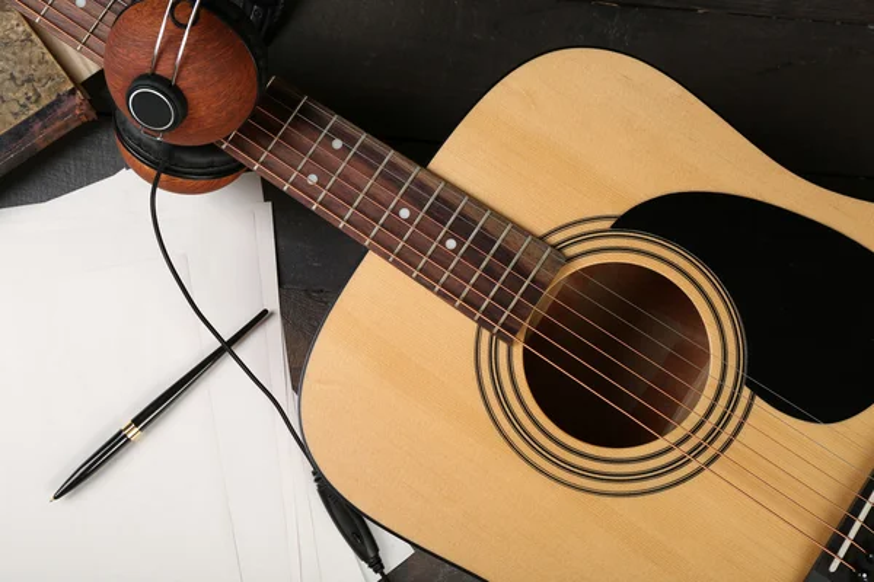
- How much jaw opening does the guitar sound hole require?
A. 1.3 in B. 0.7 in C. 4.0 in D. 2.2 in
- C
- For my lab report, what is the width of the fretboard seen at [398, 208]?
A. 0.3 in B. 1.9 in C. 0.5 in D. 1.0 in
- B
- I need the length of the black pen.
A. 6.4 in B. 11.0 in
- A
